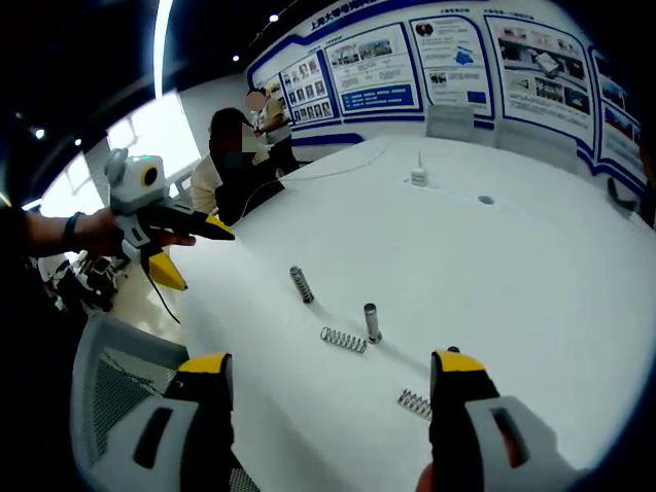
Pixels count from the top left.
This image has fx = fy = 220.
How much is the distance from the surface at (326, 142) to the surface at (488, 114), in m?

2.35 meters or so.

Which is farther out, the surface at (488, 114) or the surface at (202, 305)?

The surface at (488, 114), it's more distant.

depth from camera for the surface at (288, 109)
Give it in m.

Roughly 3.20 meters.

